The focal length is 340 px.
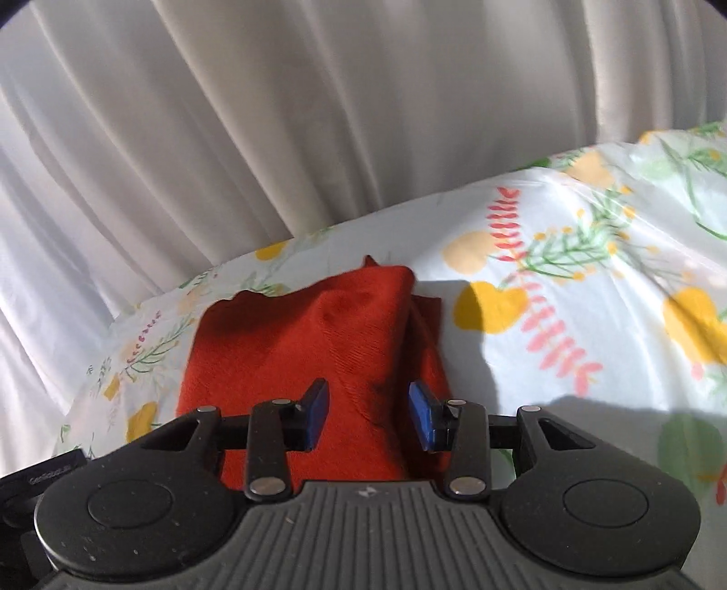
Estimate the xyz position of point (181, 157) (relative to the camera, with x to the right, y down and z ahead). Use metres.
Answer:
(-0.290, -0.232, 0.428)

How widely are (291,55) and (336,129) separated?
0.125 m

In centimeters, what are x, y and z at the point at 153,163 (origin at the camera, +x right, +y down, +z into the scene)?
(-34.5, -23.1, 42.7)

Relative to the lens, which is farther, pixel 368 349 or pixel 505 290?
pixel 505 290

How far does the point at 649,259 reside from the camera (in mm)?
211

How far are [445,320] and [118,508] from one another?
0.256 meters

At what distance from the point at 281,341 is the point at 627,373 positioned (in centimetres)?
25.9

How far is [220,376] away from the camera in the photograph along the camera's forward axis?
25.6 cm

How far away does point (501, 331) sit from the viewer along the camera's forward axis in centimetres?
24.1

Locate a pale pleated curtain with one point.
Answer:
(226, 135)

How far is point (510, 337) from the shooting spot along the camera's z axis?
0.234 meters

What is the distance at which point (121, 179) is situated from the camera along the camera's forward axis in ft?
1.451

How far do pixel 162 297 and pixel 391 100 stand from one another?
55.8 cm

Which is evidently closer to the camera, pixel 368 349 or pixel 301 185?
pixel 368 349

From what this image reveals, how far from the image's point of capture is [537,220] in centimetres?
30.4

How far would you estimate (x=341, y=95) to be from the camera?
0.379m

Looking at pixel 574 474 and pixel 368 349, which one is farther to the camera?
pixel 368 349

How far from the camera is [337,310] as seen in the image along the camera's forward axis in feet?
0.854
